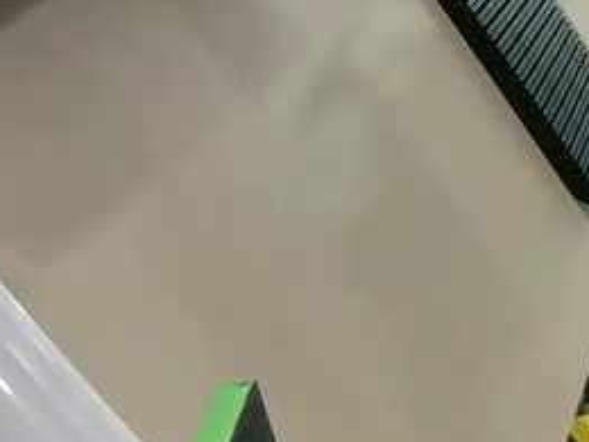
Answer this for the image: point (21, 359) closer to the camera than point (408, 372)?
yes
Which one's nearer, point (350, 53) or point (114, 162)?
point (114, 162)
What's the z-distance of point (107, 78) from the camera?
18.0 inches
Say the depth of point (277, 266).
19.6 inches
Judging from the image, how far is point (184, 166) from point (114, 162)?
1.8 inches
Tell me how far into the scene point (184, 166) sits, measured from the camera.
18.7 inches
